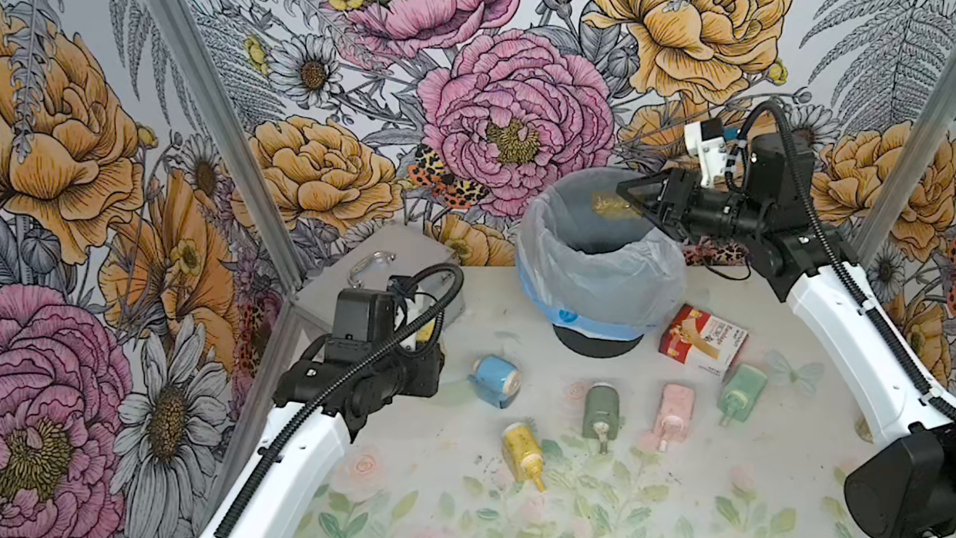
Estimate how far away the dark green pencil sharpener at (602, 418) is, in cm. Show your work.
True size ≈ 11.6 cm
Opposite edges: (602, 382), (602, 453)
Size in the image = 453 - 382 = 71 px
Focal length ≈ 590 px
Distance from the camera = focal length × true size / size in the image = 590 × 11.6 / 71 = 96.4 cm
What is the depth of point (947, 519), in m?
0.53
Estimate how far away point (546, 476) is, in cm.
94.2
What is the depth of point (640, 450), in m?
0.97
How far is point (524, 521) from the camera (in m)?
0.90
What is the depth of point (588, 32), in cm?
90.5
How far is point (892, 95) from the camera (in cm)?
98.3
